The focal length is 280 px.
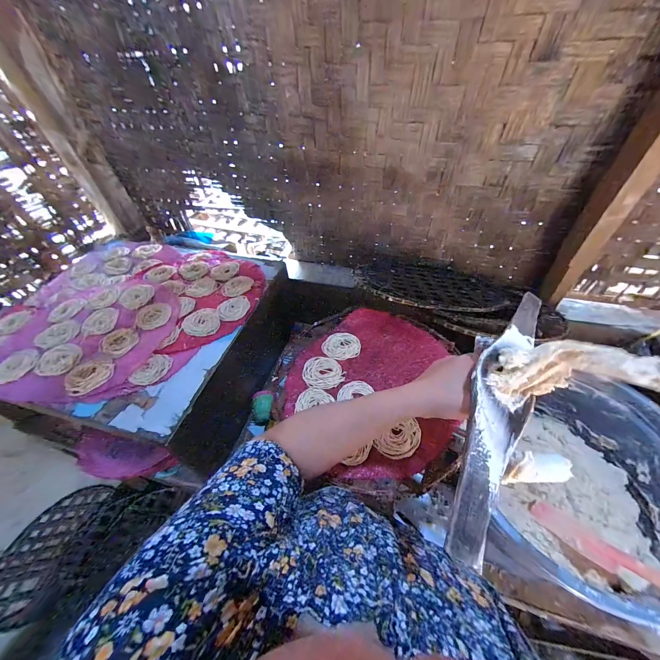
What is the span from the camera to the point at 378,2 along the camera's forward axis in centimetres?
51.4

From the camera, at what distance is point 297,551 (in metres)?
0.222

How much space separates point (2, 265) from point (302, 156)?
896 mm

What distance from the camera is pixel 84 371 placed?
52.5cm

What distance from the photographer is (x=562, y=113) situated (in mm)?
551

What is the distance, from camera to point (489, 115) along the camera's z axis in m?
0.579

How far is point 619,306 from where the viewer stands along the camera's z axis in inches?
32.99

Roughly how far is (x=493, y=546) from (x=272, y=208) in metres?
1.032

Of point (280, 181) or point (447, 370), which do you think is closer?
point (447, 370)

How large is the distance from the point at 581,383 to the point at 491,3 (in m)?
0.744

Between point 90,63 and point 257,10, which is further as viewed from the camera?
point 90,63

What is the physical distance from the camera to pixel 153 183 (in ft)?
3.468

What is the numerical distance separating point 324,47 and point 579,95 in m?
0.507

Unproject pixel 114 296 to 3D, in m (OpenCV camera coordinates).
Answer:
(-0.505, -0.079, 0.656)

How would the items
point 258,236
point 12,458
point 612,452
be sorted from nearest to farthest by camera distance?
1. point 612,452
2. point 12,458
3. point 258,236

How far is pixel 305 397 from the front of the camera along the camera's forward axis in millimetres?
519

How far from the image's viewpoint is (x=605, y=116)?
1.758 feet

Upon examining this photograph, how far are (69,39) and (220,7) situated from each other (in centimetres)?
44.5

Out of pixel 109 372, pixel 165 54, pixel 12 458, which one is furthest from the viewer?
pixel 12 458

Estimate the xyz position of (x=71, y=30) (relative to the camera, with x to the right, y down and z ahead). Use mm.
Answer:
(-627, -725, 676)

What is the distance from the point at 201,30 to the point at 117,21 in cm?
21.8

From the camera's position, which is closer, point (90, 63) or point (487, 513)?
point (487, 513)

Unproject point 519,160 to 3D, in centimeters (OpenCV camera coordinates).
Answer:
(42.4, -37.9, 62.5)
